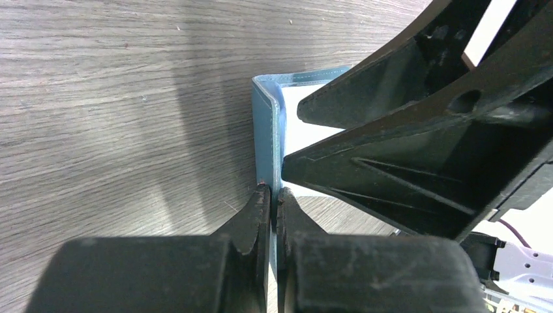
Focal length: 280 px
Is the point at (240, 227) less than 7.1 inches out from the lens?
yes

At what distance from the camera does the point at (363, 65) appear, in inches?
5.9 inches

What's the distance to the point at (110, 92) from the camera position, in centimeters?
13.2 centimeters

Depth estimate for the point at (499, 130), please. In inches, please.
3.8 inches

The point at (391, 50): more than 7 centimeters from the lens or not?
yes

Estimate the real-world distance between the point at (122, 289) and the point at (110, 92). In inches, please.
5.0 inches

